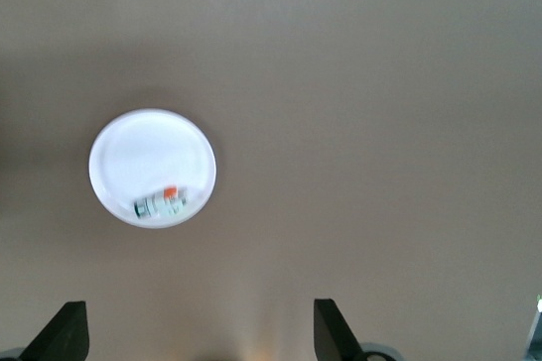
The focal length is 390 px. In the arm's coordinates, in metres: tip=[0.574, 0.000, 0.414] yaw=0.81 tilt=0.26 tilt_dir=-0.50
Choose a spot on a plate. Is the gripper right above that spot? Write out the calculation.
Plate: pixel (152, 160)
Spot straight below the gripper: (196, 106)
Offset right in the picture ~ -0.068 m
Offset up in the picture ~ -0.078 m
Picture right, in the arm's axes = (cos(yaw), sin(yaw)) = (cos(0.81), sin(0.81)) = (0.689, 0.724)
Picture up, in the arm's axes = (-sin(yaw), cos(yaw)) = (-0.724, 0.689)
Move = offset right * picture right + offset up * picture up = -0.068 * (0.689, 0.724) + (-0.078) * (-0.724, 0.689) = (0.010, -0.103) m
New position = tip + move = (0.574, 0.000) + (0.010, -0.103) = (0.584, -0.103) m
Length of the move = sqrt(0.010**2 + (-0.103)**2) = 0.103 m
Lined up (within 0.02 m)? 0.103 >= 0.02, so no
